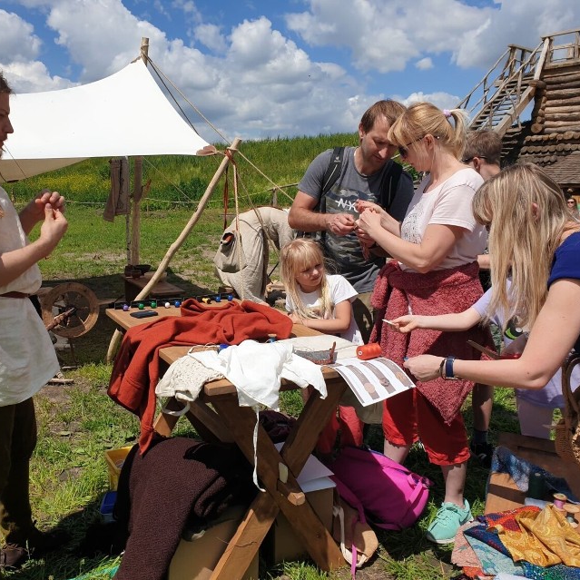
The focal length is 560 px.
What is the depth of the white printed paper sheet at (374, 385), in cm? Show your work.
Opposite edges: (332, 365), (415, 386)
Actual size: about 31.8 cm
Apparent size = sqrt((415 - 332)^2 + (386 - 365)^2) = 86 px
Distance from the camera = focal length * actual size / apparent size = 560 * 31.8 / 86 = 207.1 cm
